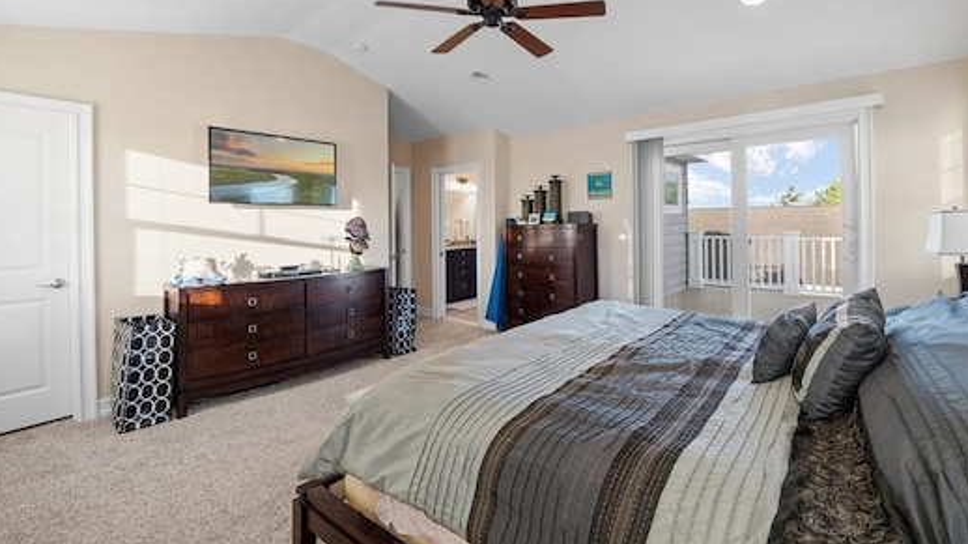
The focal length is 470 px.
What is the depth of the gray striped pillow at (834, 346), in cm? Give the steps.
Edges: (877, 291), (801, 413)
True span ≈ 41.9 cm
Span in the image = √((877 - 801)² + (413 - 291)²) = 144 px
Depth = focal length × true span / span in the image = 470 × 41.9 / 144 = 136.8 cm
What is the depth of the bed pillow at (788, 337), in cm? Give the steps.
Edges: (800, 305), (761, 383)
True span ≈ 30.9 cm
Span in the image = √((800 - 761)² + (383 - 305)²) = 87 px
Depth = focal length × true span / span in the image = 470 × 30.9 / 87 = 166.9 cm
